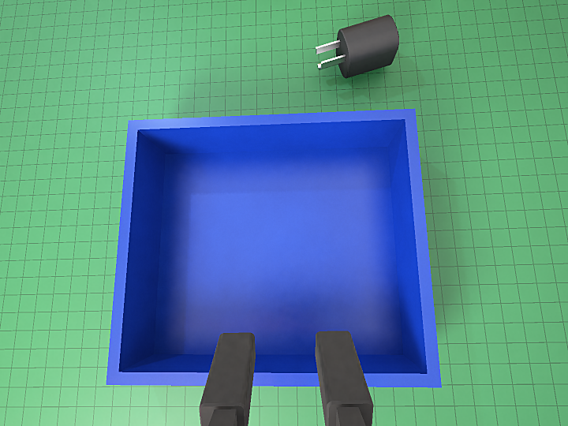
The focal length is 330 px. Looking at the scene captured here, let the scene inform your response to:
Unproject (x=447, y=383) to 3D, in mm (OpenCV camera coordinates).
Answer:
(108, 113, 219)

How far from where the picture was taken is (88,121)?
0.272 m

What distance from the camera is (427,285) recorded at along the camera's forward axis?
7.33 inches

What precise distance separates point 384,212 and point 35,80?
0.310 m

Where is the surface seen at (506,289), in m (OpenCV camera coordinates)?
(0.153, 0.053, 0.227)

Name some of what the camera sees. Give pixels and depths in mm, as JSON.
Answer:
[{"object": "charger", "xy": [363, 46], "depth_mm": 232}, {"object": "tray", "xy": [273, 248], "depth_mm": 240}]

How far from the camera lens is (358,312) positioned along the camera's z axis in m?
0.228

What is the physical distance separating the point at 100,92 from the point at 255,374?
25.2 cm

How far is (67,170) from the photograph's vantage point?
265 mm

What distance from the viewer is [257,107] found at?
10.44 inches

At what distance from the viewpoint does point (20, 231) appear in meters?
0.258

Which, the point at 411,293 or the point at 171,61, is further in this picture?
the point at 171,61

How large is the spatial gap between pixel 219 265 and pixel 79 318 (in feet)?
0.362

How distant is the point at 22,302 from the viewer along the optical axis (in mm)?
247

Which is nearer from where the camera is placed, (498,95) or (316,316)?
(316,316)

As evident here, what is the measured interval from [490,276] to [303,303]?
131 mm

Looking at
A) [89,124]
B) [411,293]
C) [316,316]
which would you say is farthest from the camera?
[89,124]

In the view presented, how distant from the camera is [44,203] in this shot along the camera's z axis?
0.261 m
